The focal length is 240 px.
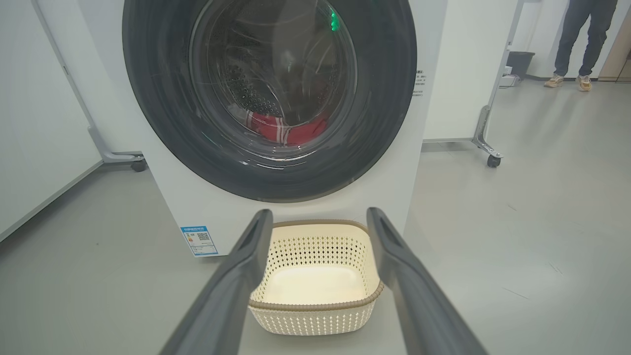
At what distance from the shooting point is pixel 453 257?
26.12 inches

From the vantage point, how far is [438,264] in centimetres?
64.4

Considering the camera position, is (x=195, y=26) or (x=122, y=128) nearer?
(x=195, y=26)

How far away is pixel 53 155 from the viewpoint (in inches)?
32.64

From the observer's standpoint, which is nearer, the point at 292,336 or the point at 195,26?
the point at 195,26

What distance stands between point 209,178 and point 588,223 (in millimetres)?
1152

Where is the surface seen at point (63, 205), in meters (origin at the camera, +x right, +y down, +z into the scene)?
(-0.988, 0.065, 0.889)

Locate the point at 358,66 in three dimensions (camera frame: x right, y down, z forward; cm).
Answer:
(7.1, -21.0, 41.2)

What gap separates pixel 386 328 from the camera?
19.93 inches

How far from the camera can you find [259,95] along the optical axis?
522mm

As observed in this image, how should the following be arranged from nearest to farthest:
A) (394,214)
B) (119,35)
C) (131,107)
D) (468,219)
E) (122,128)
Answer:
(119,35) < (131,107) < (394,214) < (468,219) < (122,128)

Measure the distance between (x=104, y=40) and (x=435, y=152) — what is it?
1.28 m

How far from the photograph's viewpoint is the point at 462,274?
613 millimetres

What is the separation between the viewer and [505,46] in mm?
937

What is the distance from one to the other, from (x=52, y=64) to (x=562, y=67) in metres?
4.01

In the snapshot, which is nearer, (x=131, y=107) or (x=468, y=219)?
(x=131, y=107)

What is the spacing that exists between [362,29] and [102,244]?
923 millimetres

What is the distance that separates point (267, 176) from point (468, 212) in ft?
2.32

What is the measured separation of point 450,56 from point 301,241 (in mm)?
951

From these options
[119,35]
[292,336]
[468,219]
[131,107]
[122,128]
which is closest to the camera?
[119,35]

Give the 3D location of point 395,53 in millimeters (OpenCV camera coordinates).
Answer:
(123, -213, 375)

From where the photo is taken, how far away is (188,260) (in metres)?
0.67

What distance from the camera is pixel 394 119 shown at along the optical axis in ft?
1.41
